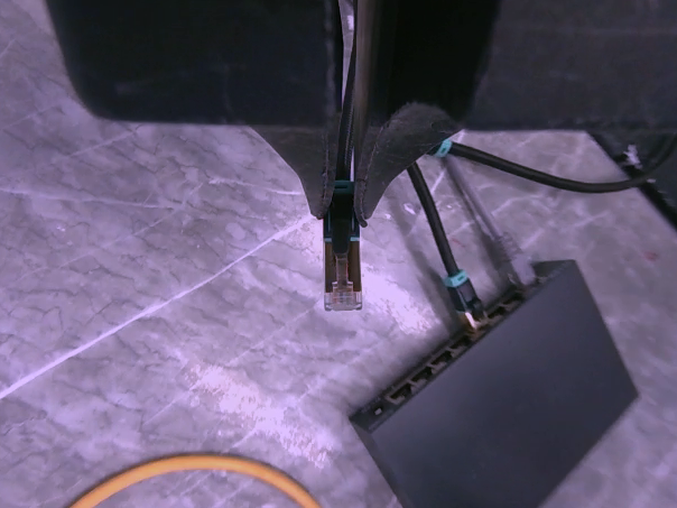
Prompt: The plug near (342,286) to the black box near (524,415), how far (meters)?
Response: 0.163

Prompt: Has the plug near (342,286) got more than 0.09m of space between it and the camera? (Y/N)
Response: Y

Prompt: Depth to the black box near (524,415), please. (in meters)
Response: 0.239

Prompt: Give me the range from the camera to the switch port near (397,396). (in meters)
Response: 0.226

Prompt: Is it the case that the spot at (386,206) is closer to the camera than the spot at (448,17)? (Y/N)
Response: N

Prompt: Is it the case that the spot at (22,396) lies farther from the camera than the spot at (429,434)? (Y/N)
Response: N

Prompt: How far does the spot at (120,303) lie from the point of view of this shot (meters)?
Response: 0.190

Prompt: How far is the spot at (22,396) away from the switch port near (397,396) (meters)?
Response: 0.168

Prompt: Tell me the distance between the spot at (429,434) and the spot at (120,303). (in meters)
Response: 0.158

